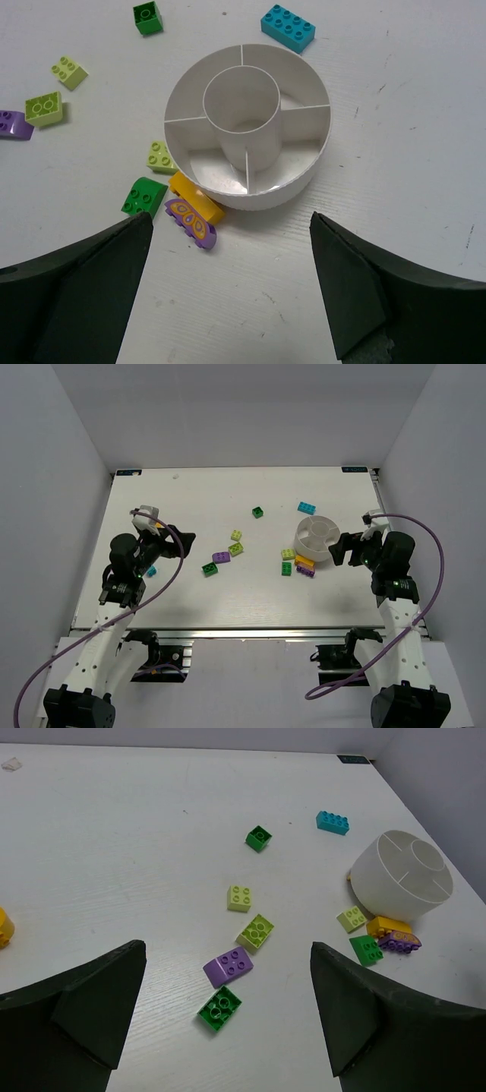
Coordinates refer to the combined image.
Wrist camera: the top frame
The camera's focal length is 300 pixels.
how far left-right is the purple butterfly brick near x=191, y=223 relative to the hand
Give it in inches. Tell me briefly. Around 1.8 inches to the left.
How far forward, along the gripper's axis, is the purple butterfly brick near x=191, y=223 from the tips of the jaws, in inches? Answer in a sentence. The purple butterfly brick near x=191, y=223 is 3.2 inches ahead.
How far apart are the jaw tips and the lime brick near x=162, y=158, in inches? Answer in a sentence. The gap is 8.3 inches.
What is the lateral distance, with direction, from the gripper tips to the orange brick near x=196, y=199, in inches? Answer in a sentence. That's 1.7 inches to the left.
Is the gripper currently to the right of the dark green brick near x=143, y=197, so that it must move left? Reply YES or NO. YES
